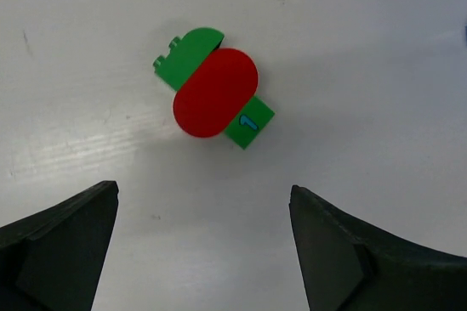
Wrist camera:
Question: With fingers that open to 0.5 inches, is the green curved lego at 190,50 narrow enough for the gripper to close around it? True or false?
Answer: false

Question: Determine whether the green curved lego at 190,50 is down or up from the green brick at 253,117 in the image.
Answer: up

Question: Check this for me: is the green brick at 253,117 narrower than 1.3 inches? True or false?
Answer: true

